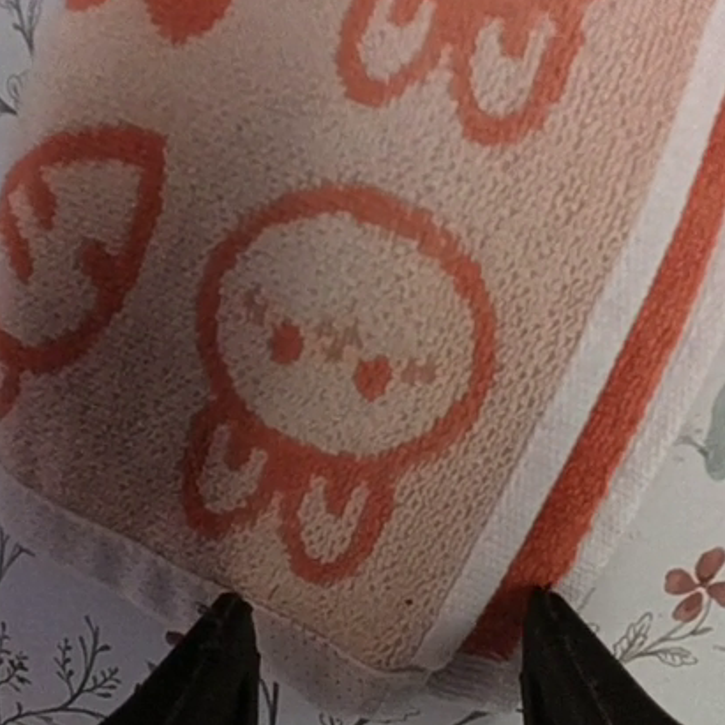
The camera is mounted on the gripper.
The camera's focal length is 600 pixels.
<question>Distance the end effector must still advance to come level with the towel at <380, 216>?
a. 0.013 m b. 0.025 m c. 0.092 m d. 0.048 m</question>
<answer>b</answer>
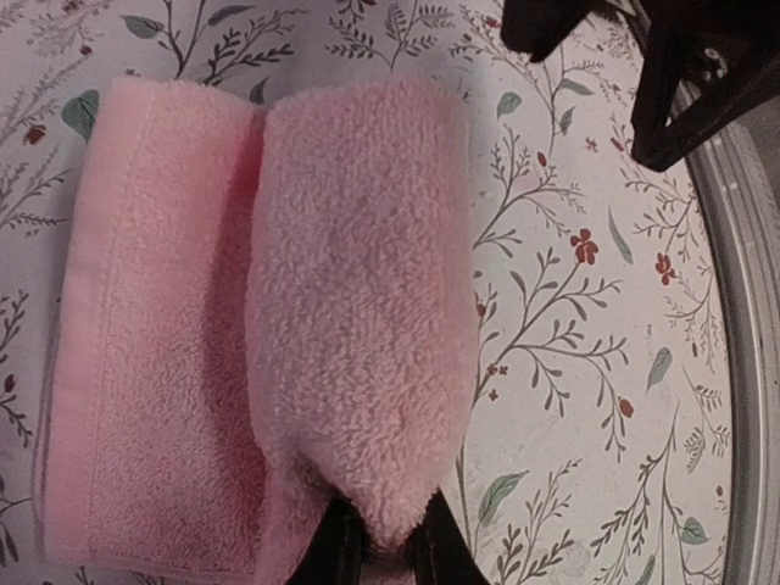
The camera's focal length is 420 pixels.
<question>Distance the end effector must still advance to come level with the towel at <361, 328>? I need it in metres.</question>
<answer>0.010 m</answer>
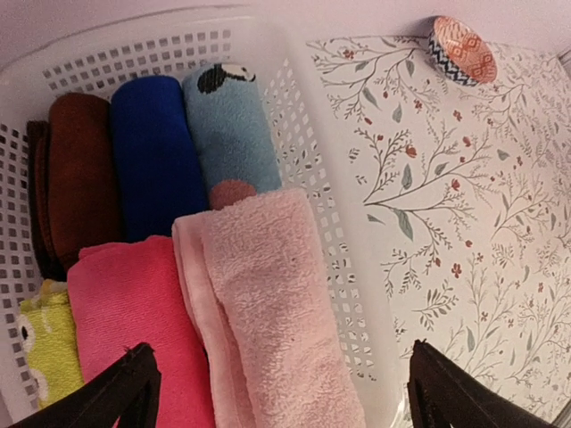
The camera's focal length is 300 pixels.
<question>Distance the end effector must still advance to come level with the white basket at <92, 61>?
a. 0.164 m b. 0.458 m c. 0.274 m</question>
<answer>a</answer>
